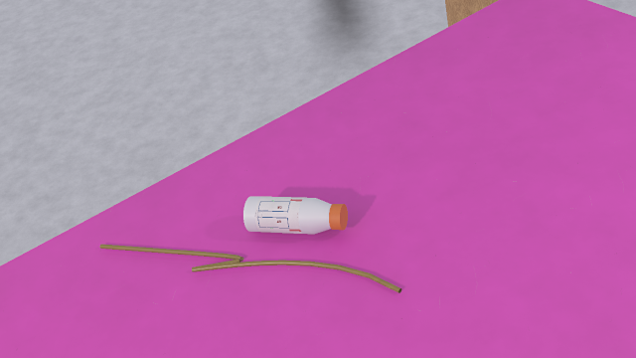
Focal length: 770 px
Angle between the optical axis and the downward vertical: 52°
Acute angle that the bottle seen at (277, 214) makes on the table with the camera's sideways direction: 16°
